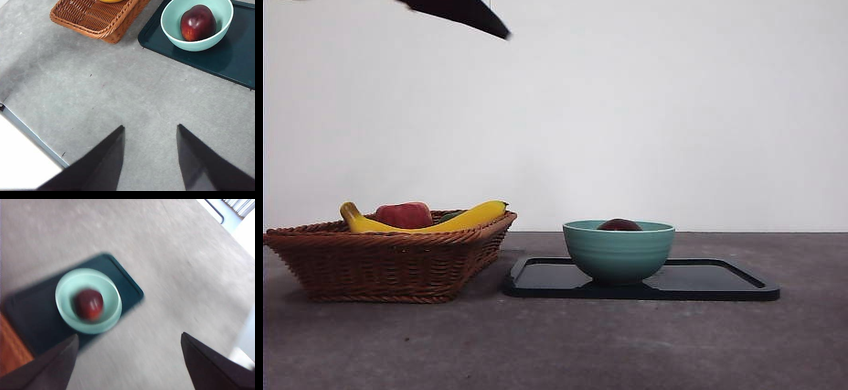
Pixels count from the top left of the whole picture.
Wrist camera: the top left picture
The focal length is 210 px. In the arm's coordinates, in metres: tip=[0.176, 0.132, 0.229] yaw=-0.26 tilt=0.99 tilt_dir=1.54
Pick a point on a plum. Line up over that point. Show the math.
Plum: at (197, 21)
Going straight down, the gripper lands at: (199, 182)
Error right in the image ~ 0.035 m
Error up in the image ~ 0.232 m
Image right, in the arm's axes = (cos(yaw), sin(yaw)) = (cos(-0.26), sin(-0.26)) = (0.966, -0.257)
Image up, in the arm's axes = (-sin(yaw), cos(yaw)) = (0.257, 0.966)
Move = error right * image right + error up * image up = 0.035 * (0.966, -0.257) + 0.232 * (0.257, 0.966) = (0.093, 0.215) m
Goal = tip + move = (0.176, 0.132) + (0.093, 0.215) = (0.269, 0.347) m
Length of the move = sqrt(0.093**2 + 0.215**2) = 0.234 m
Already lined up (within 0.02 m)? 0.234 >= 0.02, so no
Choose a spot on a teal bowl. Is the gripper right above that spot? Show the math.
Teal bowl: at (216, 39)
Going straight down, the gripper lands at: (199, 182)
Error right in the image ~ 0.058 m
Error up in the image ~ 0.200 m
Image right, in the arm's axes = (cos(yaw), sin(yaw)) = (cos(-0.26), sin(-0.26)) = (0.966, -0.257)
Image up, in the arm's axes = (-sin(yaw), cos(yaw)) = (0.257, 0.966)
Move = error right * image right + error up * image up = 0.058 * (0.966, -0.257) + 0.200 * (0.257, 0.966) = (0.107, 0.178) m
Goal = tip + move = (0.176, 0.132) + (0.107, 0.178) = (0.283, 0.310) m
Length of the move = sqrt(0.107**2 + 0.178**2) = 0.208 m
Lined up (within 0.02 m)? 0.208 >= 0.02, so no
